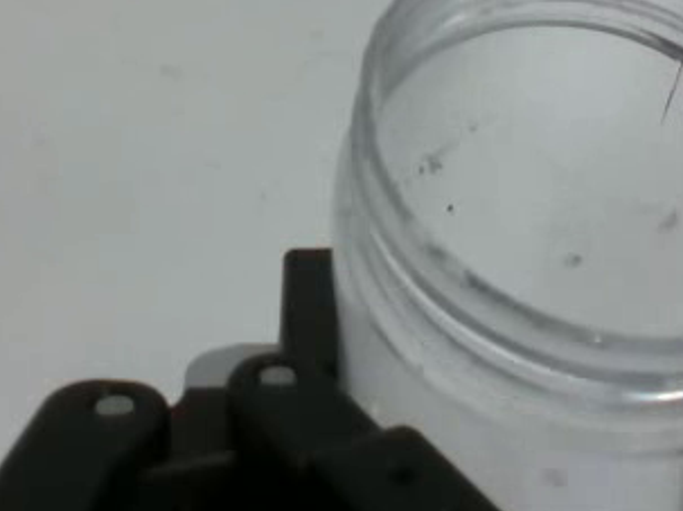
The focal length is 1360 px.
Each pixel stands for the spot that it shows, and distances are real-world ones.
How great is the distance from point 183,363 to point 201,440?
0.35 metres

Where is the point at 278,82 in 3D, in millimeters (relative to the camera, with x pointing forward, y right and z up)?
(602, -28, 77)

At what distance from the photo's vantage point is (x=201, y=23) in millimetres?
620

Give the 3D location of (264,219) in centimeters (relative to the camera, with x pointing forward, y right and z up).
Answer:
(54.9, -3.1, 1.5)

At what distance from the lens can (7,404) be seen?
476 mm

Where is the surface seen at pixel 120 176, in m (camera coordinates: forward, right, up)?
(0.551, -0.090, 0.032)

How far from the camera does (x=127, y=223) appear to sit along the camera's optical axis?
0.54m

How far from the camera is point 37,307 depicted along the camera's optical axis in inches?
19.84

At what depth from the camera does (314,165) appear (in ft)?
1.88

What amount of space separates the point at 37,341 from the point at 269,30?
0.666ft

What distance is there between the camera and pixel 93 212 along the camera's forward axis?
1.762 feet

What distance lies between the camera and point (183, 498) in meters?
0.14

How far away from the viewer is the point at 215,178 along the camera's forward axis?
0.56m

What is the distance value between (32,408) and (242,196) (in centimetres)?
12.8

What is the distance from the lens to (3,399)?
0.48m

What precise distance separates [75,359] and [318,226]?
11.5 cm
